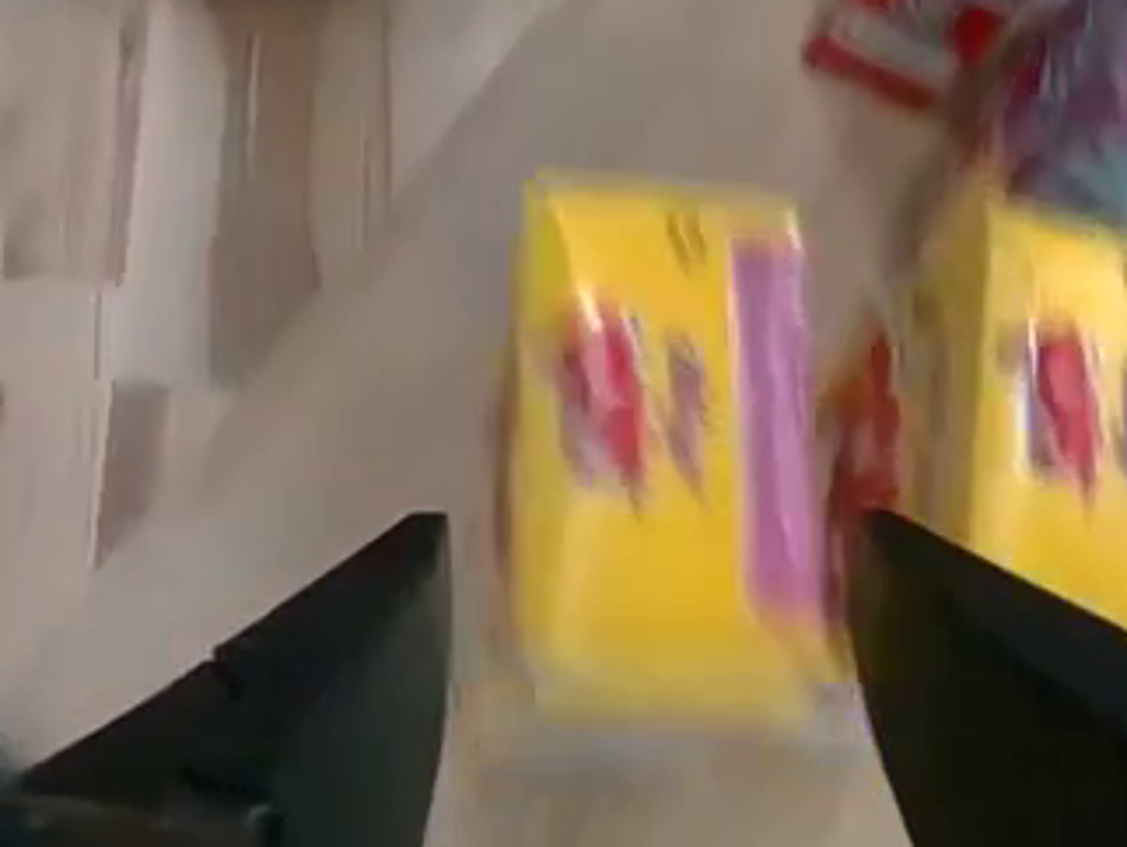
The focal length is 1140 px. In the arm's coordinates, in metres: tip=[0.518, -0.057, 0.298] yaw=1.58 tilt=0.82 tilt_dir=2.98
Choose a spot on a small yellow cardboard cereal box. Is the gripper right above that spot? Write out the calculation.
Small yellow cardboard cereal box: pixel (649, 446)
Going straight down, the gripper lands at: (622, 601)
Gap right in the image ≈ 0.003 m
Gap up in the image ≈ 0.018 m
Image right, in the arm's axes = (cos(yaw), sin(yaw)) = (cos(1.58), sin(1.58)) = (-0.009, 1.000)
Image up, in the arm's axes = (-sin(yaw), cos(yaw)) = (-1.000, -0.009)
Move = gap right × image right + gap up × image up = 0.003 × (-0.009, 1.000) + 0.018 × (-1.000, -0.009) = (-0.018, 0.003) m
New position = tip + move = (0.518, -0.057) + (-0.018, 0.003) = (0.500, -0.054) m
Distance to move = √((-0.018)² + 0.003²) = 0.018 m
Lined up (within 0.02 m)? 0.018 < 0.02, so yes
